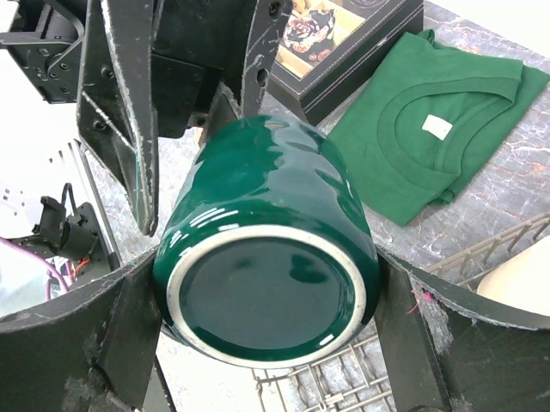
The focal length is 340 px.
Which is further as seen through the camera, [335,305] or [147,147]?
[147,147]

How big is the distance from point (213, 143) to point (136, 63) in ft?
0.146

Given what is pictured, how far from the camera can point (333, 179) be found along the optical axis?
0.123m

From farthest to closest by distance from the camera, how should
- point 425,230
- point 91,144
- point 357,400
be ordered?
point 425,230 → point 357,400 → point 91,144

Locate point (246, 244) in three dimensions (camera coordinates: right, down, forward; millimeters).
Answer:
(-8, 11, 102)

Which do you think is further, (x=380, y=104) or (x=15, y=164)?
(x=15, y=164)

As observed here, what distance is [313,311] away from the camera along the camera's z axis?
115 mm

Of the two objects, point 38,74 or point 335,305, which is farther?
point 38,74

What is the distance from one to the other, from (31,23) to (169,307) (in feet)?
0.791

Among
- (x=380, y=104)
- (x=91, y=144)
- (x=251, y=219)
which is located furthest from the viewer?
(x=380, y=104)

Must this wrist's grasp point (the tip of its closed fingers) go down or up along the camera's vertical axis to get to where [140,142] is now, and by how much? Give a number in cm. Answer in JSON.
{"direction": "up", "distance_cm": 4.7}

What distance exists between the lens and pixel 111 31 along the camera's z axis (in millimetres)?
129

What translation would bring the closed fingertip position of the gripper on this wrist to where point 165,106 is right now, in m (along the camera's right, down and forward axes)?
(-0.060, -0.079, 0.043)

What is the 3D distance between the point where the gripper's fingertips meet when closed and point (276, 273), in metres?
0.042

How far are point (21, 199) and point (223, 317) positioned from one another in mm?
502

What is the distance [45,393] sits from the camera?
0.066 metres

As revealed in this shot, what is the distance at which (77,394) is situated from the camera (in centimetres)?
7.6

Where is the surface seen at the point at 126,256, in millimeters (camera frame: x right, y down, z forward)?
(-262, 89, 597)

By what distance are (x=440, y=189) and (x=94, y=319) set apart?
0.413 m

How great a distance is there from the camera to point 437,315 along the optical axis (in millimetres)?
84

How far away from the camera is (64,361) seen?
0.071 metres

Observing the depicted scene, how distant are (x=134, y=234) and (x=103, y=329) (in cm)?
56.3

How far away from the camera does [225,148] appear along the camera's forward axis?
136mm

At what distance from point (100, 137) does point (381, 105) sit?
0.419m

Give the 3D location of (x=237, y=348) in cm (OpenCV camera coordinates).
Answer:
(-1.3, 5.2, 12.2)

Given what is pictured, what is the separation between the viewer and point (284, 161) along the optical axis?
122 millimetres

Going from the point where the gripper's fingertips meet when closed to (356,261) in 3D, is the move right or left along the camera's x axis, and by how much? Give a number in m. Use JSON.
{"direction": "right", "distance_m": 0.028}
